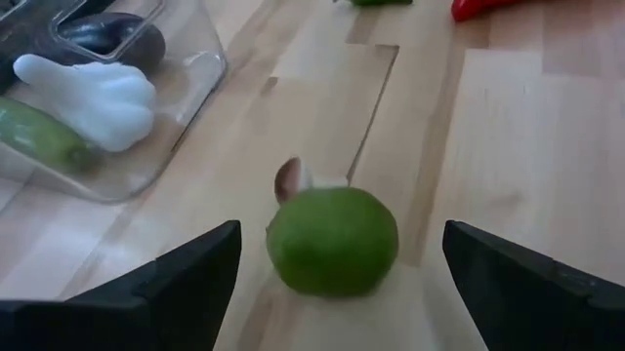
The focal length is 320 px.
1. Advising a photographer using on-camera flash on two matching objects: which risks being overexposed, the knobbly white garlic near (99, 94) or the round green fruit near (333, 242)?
The round green fruit.
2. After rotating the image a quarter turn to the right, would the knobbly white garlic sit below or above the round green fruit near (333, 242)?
Above.
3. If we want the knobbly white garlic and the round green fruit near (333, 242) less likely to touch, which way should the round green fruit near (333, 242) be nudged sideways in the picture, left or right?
Right.
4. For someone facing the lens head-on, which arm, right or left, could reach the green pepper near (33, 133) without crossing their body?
Right.
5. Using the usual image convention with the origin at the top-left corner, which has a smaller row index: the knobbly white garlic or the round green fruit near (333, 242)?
The knobbly white garlic.
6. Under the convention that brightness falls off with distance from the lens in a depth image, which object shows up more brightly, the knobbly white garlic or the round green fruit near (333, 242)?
The round green fruit.
